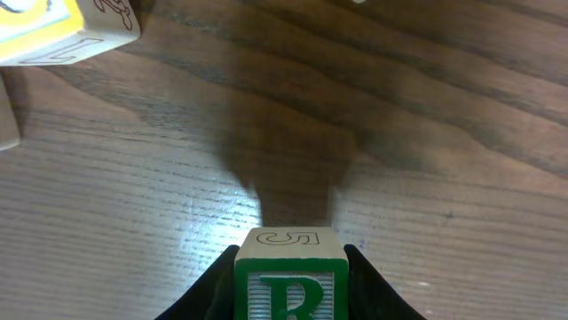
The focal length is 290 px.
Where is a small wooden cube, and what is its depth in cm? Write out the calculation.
Pixel: (290, 261)
Edges: (235, 273), (347, 273)
Size in pixels = 347 − 235 = 112 px
Real size ≈ 2.8 cm
Depth = focal length × real size ÷ size in pixels = 290 × 2.8 ÷ 112 = 7.2 cm
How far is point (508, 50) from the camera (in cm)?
10.0
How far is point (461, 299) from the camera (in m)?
0.135
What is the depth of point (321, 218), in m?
0.119
